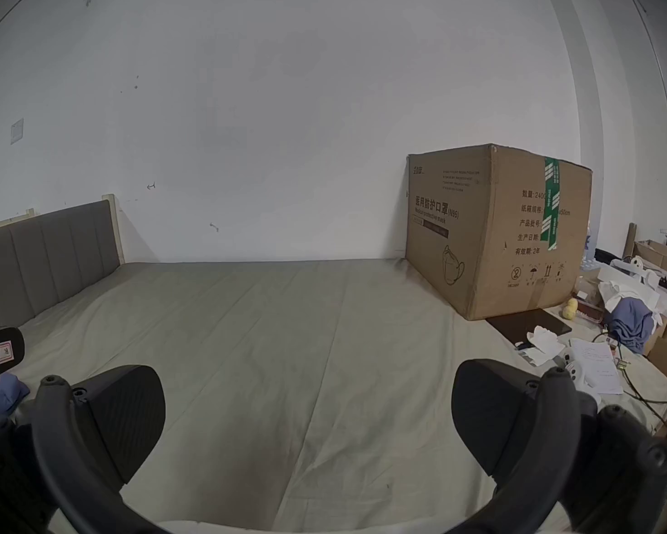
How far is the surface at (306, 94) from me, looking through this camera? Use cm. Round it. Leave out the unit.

97

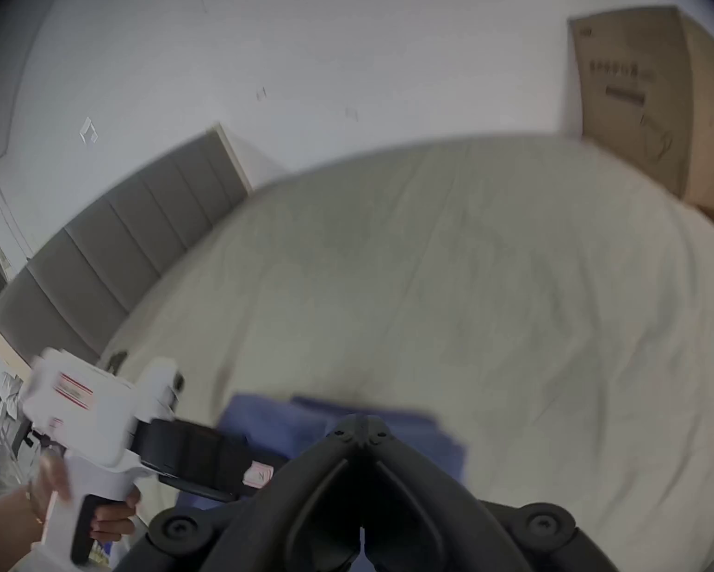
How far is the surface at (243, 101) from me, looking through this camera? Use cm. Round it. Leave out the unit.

91

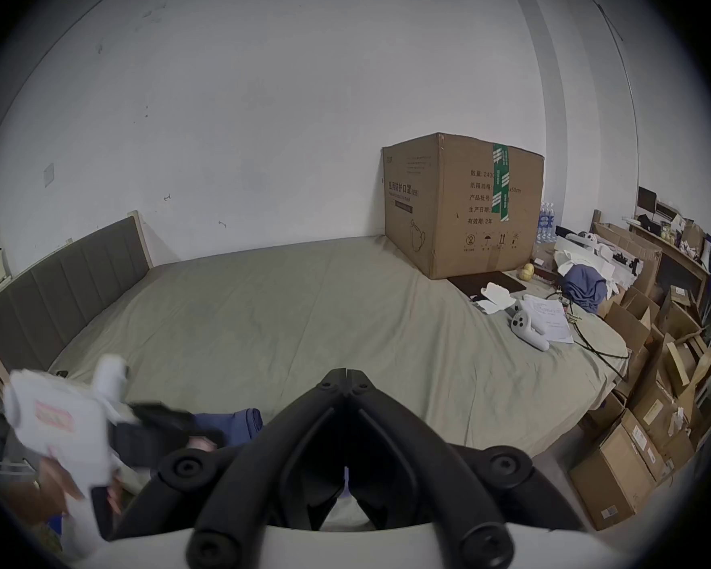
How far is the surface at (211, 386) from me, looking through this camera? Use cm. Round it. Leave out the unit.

39

